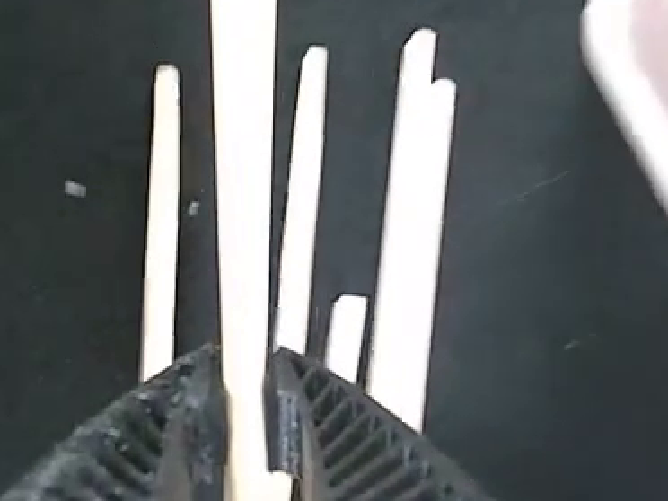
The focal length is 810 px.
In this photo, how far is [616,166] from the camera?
0.600 ft

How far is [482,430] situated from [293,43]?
92mm

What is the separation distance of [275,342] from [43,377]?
47 mm

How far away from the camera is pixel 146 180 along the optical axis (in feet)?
0.541

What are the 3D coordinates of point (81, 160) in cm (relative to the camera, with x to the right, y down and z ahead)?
(-5.1, -1.8, 16.3)

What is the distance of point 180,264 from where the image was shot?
0.166m

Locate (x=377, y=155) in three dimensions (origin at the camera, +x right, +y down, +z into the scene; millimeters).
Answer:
(9, -20, 174)

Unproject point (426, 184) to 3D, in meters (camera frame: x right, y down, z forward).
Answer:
(0.020, -0.014, 0.174)

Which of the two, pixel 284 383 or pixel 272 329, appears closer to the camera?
pixel 284 383

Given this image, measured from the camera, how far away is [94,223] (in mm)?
163

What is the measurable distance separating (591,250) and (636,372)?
0.029 meters

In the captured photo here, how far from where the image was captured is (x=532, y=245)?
0.588 feet

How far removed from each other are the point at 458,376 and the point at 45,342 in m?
0.086

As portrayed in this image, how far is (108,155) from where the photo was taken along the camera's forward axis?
0.538 feet

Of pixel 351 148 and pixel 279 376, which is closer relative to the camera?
pixel 279 376

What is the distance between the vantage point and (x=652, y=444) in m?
0.183

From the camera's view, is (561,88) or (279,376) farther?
(561,88)

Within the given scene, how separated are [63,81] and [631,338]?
133 millimetres

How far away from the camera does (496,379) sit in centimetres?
17.7

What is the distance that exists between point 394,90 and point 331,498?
100mm

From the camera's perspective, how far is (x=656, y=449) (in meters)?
0.183
